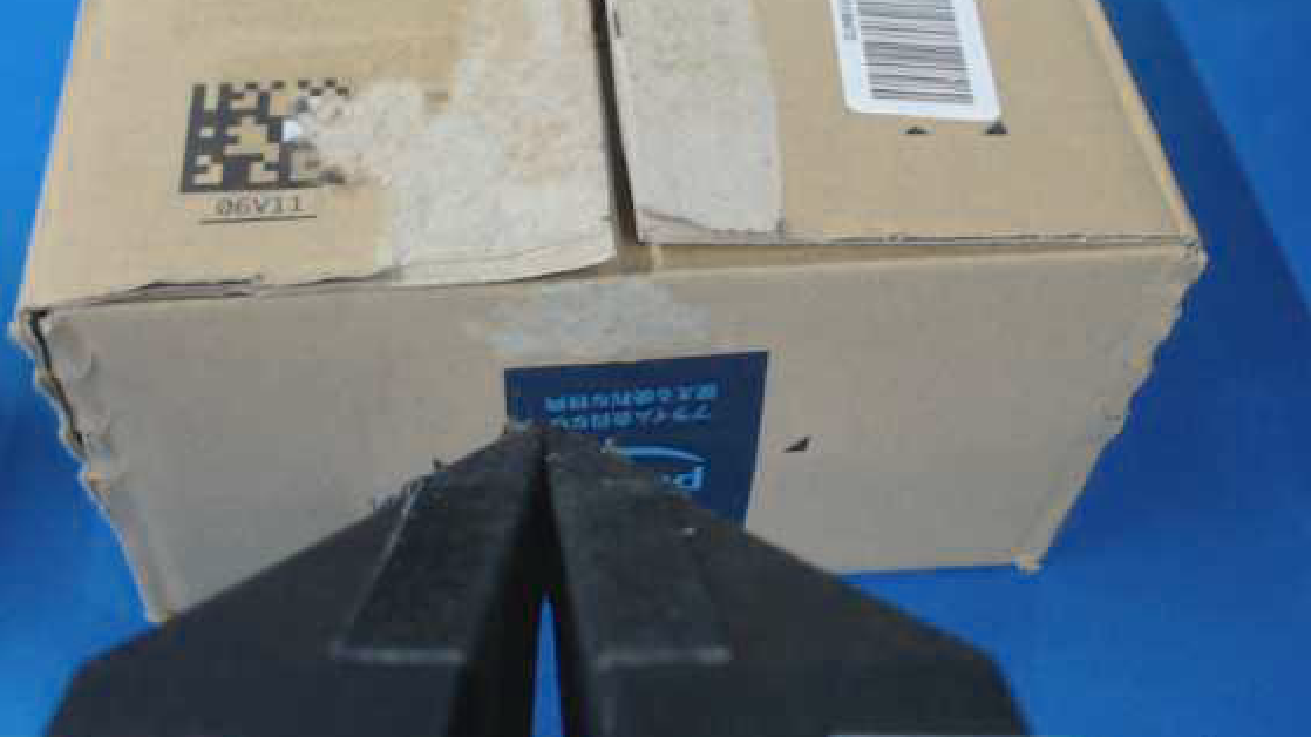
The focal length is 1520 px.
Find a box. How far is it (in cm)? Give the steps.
Position in the image: (824, 231)
Edges: (38, 225), (1190, 225)
Span in the image = 1190 − 38 = 1152 px
True span ≈ 20.3 cm
Depth = focal length × true span ÷ span in the image = 1520 × 20.3 ÷ 1152 = 26.8 cm
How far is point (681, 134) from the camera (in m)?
0.278
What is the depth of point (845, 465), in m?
0.308
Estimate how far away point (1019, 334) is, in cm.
28.1
